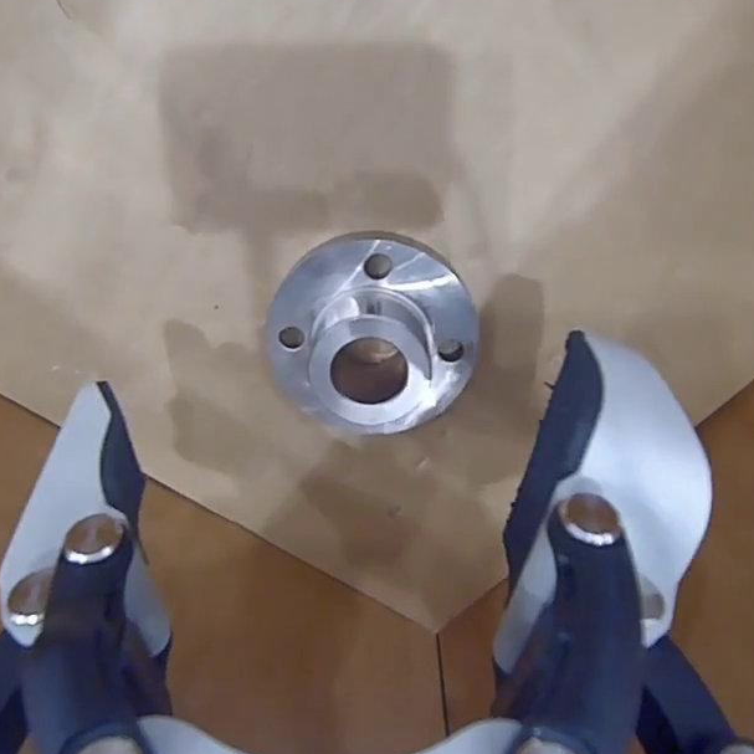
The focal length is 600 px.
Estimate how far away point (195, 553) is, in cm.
18.5
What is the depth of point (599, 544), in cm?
8.1
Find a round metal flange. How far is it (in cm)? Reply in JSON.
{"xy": [377, 345], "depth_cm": 15.5}
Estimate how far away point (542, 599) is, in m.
0.082
